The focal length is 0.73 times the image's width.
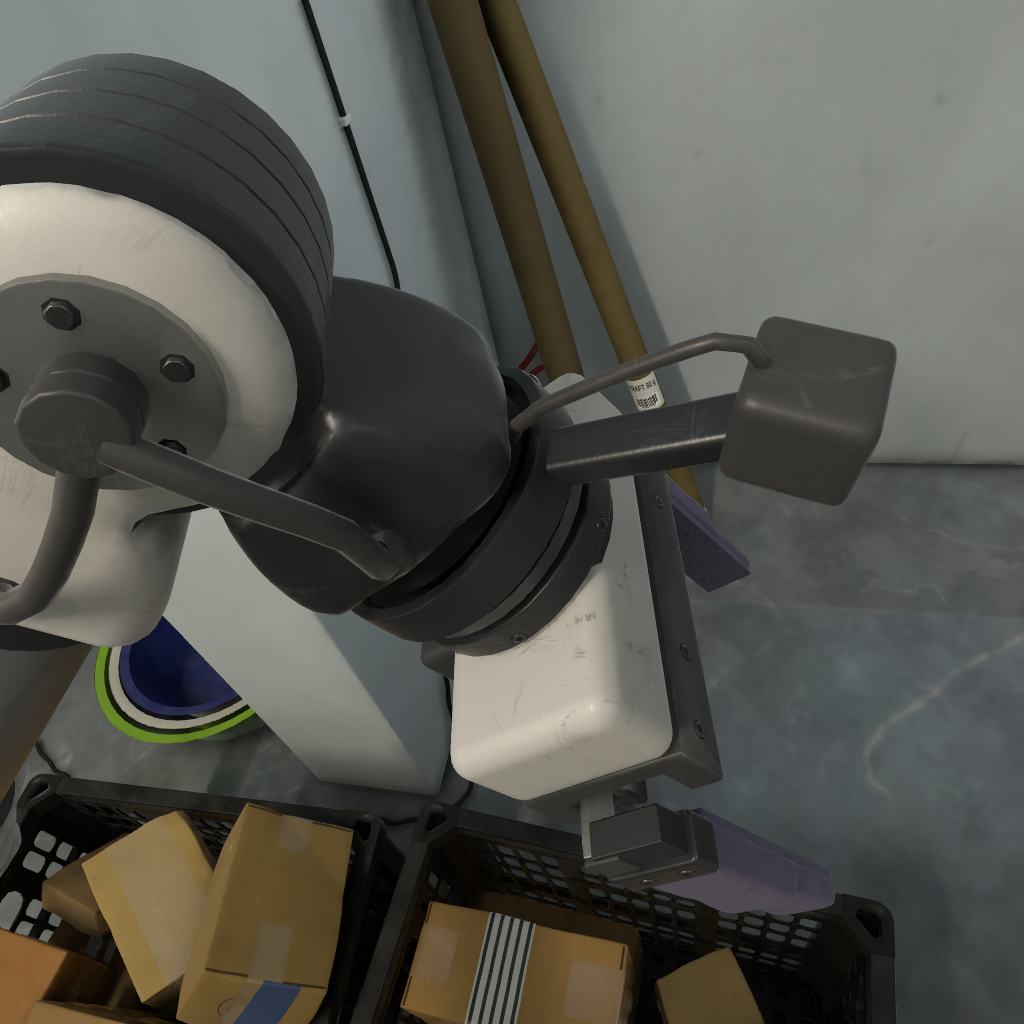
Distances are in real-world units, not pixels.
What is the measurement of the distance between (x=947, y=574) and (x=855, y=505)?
0.187 meters

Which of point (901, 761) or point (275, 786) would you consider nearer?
point (901, 761)

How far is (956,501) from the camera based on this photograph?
1.296 meters

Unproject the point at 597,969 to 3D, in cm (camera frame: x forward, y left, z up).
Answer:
(68.7, -7.7, -41.5)

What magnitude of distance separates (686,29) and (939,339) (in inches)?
23.75

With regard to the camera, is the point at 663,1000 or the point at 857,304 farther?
the point at 857,304

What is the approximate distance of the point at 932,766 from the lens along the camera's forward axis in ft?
3.369

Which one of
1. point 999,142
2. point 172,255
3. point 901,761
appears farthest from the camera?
point 901,761

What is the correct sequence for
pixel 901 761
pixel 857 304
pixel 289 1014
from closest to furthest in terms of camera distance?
pixel 289 1014
pixel 901 761
pixel 857 304

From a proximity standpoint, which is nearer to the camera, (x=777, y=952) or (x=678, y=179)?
(x=777, y=952)

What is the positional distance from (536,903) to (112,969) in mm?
474

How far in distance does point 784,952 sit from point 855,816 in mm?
268

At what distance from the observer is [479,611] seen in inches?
6.32

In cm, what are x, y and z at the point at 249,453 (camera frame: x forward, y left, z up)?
(12.9, 4.5, 1.0)

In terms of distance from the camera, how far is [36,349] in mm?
108

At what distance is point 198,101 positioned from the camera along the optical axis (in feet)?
0.419

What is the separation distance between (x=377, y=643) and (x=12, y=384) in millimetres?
810

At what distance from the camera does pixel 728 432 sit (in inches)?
5.33

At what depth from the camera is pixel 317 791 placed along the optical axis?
1.160m

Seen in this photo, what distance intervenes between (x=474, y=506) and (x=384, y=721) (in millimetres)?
841

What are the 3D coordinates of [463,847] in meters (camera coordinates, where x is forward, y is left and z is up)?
(0.822, 0.053, -0.364)

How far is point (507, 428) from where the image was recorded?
15.6cm

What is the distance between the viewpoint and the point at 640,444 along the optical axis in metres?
0.148
